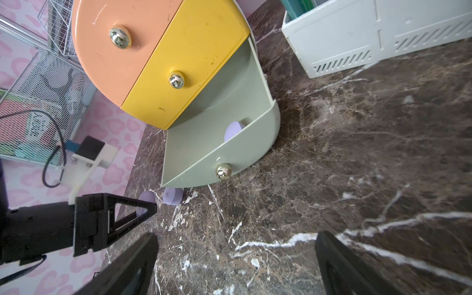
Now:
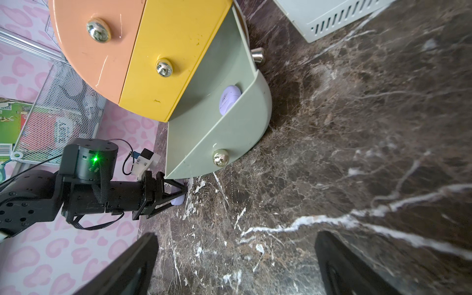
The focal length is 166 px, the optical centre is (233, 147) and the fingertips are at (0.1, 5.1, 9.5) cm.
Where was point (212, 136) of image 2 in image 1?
[221, 150]
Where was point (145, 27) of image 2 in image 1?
[166, 41]
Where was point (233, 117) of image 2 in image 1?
[244, 136]
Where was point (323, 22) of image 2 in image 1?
[325, 64]
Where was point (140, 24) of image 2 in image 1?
[161, 37]
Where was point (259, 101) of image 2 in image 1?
[270, 125]
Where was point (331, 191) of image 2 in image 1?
[326, 211]
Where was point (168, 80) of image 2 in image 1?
[177, 91]
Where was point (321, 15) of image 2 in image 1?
[324, 59]
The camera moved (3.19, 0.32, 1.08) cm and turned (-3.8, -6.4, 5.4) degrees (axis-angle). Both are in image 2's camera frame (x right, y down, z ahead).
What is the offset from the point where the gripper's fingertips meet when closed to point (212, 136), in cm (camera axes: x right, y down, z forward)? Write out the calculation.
Match in image 1: (221, 150)
Lens distortion: small
Corrected for the turn = (221, 150) rotated by (3.8, 6.4, -5.4) degrees = (239, 139)
Disparity in x = 239 - 212 = 27 px
Pixels from centre = 239 - 233 = 6 px
Depth = (focal length * move right - pixels from centre * move ahead) / disparity = (166 * 3.19 - 6 * 1.08) / 27 = (529.54 - 6.48) / 27 = 523.06 / 27 = 19.4 cm
Right of the camera = (x - centre x) * depth / focal length = (212 - 233) * 19.4 / 166 = -2.5 cm
Down from the camera = (y - centre y) * depth / focal length = (136 - 147) * 19.4 / 166 = -1.3 cm
Offset = (right, down, depth) - fingertips = (-2.5, -1.3, 19.4) - (0.1, 5.1, 9.5) = (-2.6, -6.4, 9.9) cm
If I closed now, would that point be between the fingertips? no
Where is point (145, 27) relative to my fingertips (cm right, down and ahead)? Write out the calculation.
Match in image 1: (166, 41)
Lens distortion: small
Corrected for the turn = (166, 41) rotated by (3.8, 6.4, -5.4) degrees = (174, 36)
Disparity in x = 174 - 145 = 29 px
Pixels from centre = 174 - 233 = -59 px
Depth = (focal length * move right - pixels from centre * move ahead) / disparity = (166 * 3.19 - (-59) * 1.08) / 29 = (529.54 - (-63.72)) / 29 = 593.26 / 29 = 20.5 cm
Right of the camera ≈ -11.0 cm
Down from the camera ≈ -14.0 cm
Offset = (right, down, depth) - fingertips = (-11.0, -14.0, 20.5) - (0.1, 5.1, 9.5) = (-11.1, -19.1, 11.0) cm
If I closed now, would that point be between the fingertips? no
